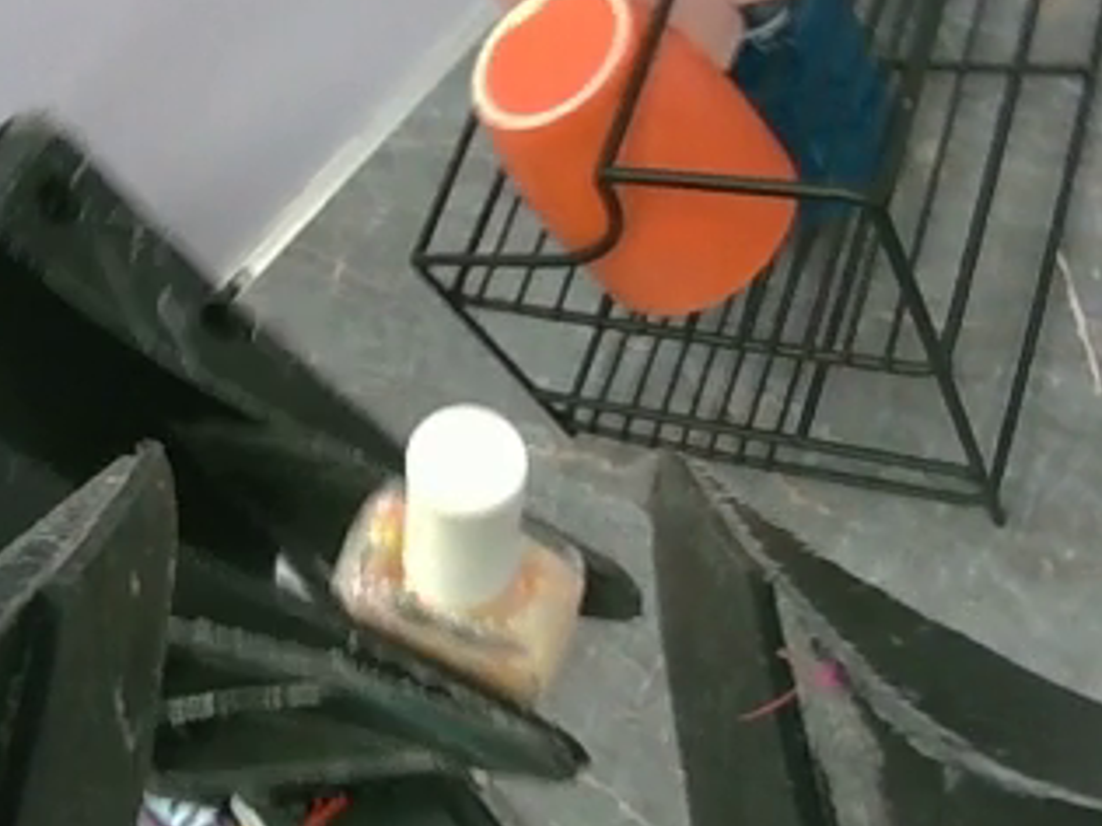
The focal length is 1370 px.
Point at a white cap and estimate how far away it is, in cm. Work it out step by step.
Location: (463, 453)
Edges: (408, 505), (523, 510)
Apparent size = sqrt((523 - 408)^2 + (510 - 505)^2) = 115 px
Actual size: about 1.5 cm
Distance from the camera = focal length * actual size / apparent size = 1370 * 1.5 / 115 = 17.9 cm
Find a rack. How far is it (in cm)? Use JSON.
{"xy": [869, 362], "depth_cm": 57.0}
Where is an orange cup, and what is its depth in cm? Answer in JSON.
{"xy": [551, 75], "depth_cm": 42.9}
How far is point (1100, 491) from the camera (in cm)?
52.8
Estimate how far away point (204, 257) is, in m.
0.86
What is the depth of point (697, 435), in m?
0.62
